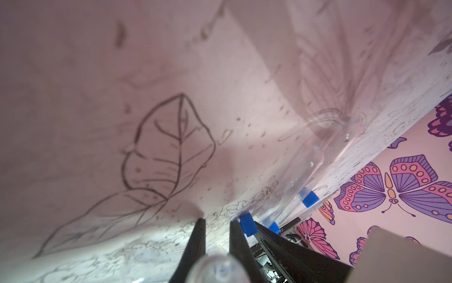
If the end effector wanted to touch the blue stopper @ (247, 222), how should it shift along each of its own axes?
2.4 centimeters to the right / 3.2 centimeters down / 2.8 centimeters forward.
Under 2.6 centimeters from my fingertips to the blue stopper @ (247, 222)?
No.
